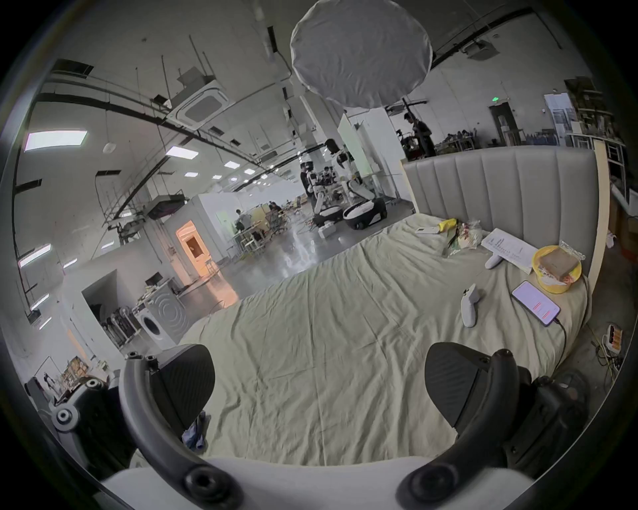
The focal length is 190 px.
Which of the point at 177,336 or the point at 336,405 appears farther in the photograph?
the point at 177,336

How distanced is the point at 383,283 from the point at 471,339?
0.411m

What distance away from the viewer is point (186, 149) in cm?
339.8

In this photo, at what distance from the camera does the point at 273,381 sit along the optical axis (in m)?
0.498

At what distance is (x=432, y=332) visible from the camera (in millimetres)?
415

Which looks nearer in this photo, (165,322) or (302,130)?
(165,322)

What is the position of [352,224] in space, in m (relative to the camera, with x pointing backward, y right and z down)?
(-3.052, 0.546, -0.498)

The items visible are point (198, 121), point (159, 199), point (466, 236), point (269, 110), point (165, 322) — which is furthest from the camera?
point (269, 110)

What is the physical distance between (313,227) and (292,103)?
509.0 cm

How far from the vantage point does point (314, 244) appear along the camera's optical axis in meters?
3.638

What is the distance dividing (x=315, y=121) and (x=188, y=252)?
22.335 ft

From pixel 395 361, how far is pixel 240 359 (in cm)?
59.9

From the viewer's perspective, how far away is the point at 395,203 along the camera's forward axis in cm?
341.4

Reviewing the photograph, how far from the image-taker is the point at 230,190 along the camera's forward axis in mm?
7055

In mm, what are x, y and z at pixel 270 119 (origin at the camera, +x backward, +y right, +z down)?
(-6439, -2032, -5715)

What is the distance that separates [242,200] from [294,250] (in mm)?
4532

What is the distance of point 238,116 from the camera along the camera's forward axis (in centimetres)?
544.9

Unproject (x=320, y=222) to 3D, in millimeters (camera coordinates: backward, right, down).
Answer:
(-4152, 27, -732)

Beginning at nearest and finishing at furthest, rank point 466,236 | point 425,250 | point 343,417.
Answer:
point 343,417, point 466,236, point 425,250

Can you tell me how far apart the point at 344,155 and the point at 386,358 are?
9.343 ft

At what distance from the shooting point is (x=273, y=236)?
6.636 meters

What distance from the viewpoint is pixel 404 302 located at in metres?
0.568

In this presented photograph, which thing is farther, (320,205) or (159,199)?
(159,199)
